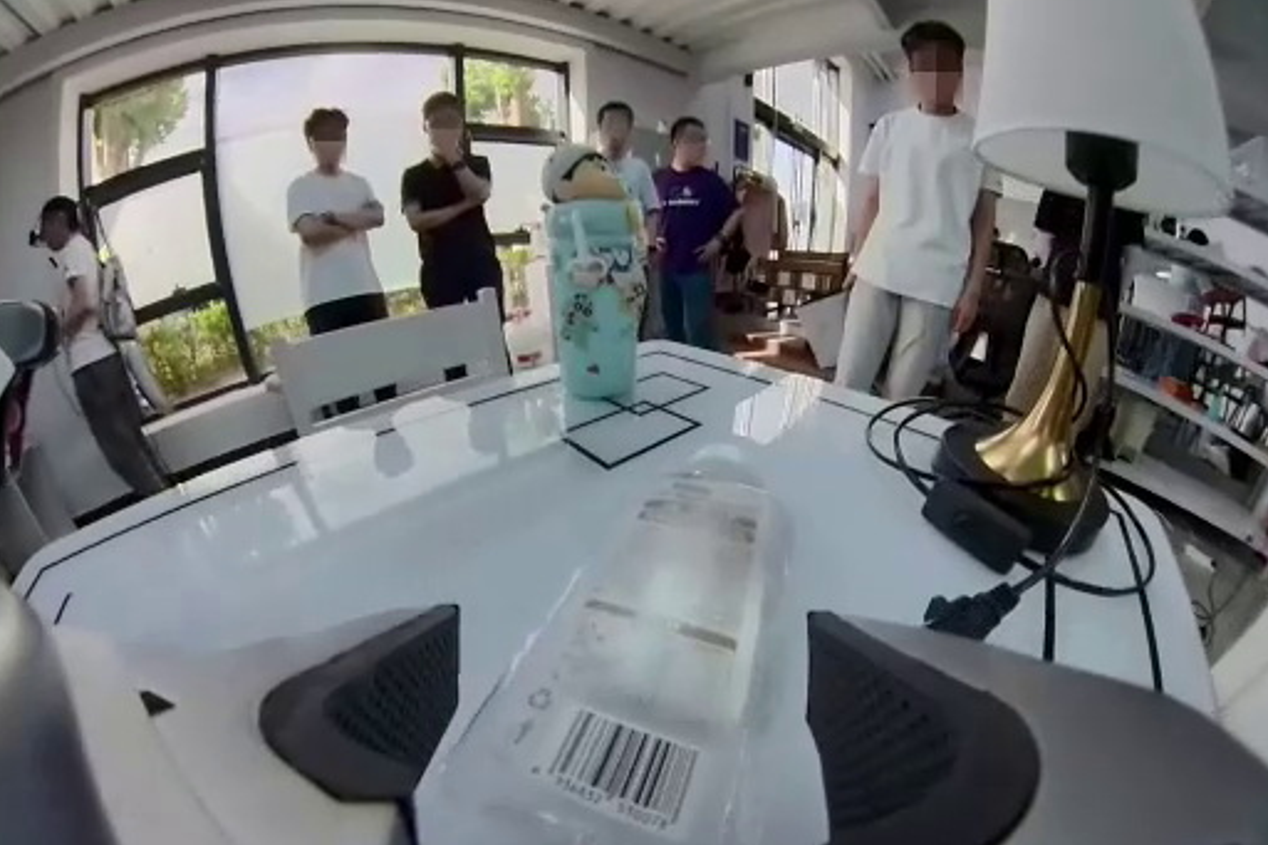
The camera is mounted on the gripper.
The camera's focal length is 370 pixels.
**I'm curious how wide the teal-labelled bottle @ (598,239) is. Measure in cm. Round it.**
Approximately 8cm.

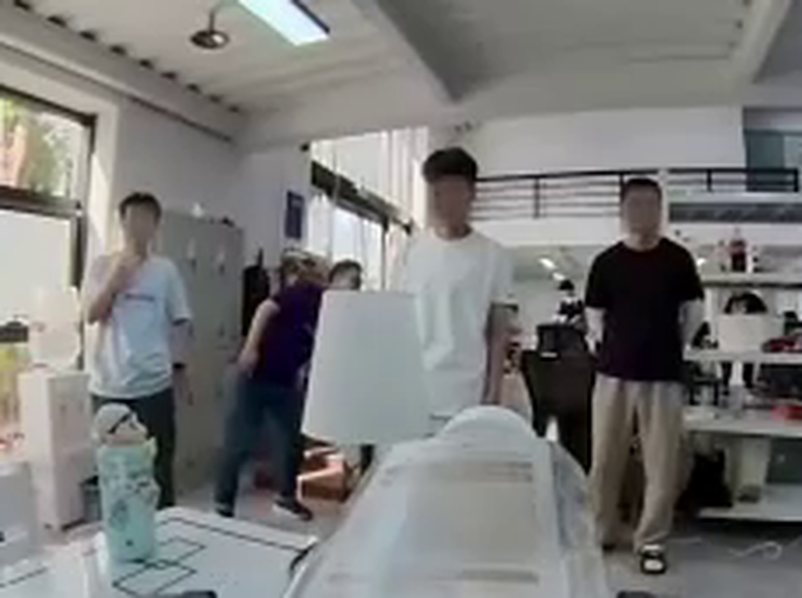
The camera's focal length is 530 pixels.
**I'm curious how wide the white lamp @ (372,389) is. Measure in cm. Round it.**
Approximately 13cm.

